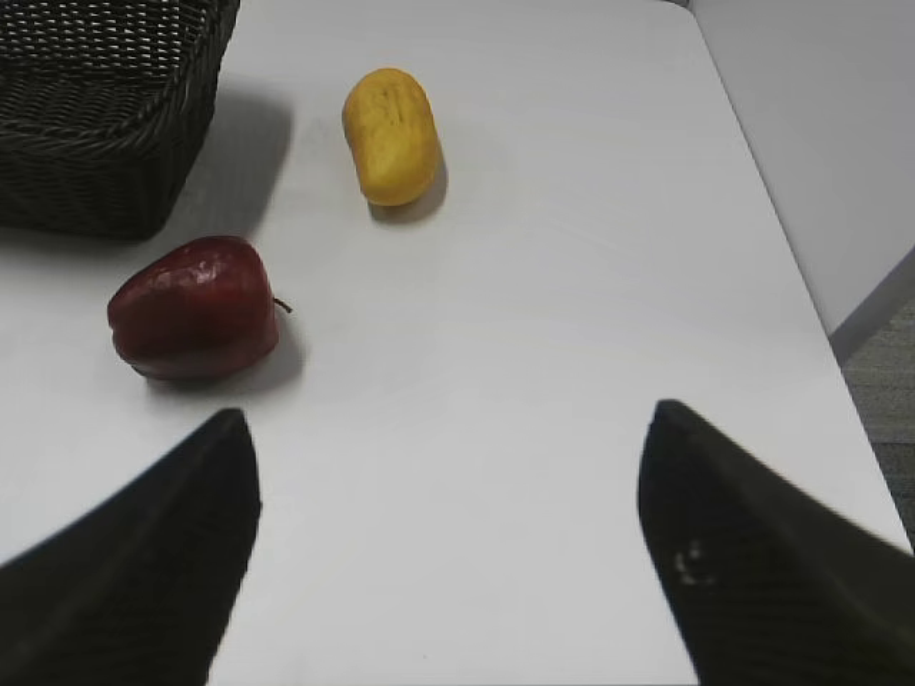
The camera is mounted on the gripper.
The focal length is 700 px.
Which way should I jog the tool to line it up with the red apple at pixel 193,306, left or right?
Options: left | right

left

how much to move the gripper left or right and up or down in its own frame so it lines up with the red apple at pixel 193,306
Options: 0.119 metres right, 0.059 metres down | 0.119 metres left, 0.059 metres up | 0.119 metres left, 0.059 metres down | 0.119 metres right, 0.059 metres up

0.119 metres left, 0.059 metres down

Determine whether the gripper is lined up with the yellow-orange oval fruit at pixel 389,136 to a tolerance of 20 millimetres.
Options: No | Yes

No

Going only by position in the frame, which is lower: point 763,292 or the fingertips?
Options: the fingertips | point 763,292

the fingertips

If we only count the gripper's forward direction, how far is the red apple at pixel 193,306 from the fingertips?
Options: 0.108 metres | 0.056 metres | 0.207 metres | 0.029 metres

0.207 metres

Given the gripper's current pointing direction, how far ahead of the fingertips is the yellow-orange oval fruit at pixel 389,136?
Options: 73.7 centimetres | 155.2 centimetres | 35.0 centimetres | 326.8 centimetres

35.0 centimetres

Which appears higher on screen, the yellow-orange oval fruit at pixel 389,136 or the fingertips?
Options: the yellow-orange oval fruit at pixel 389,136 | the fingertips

the yellow-orange oval fruit at pixel 389,136

